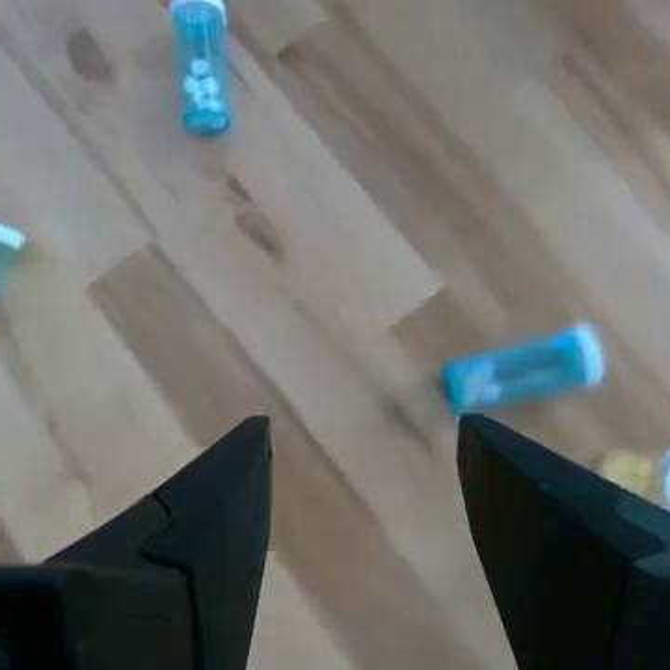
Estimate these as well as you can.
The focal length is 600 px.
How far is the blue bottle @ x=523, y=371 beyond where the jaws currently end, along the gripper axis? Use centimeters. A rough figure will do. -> ~14 centimeters.
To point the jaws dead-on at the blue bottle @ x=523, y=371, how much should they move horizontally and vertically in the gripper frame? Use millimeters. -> Right by 76 millimeters, down by 48 millimeters.
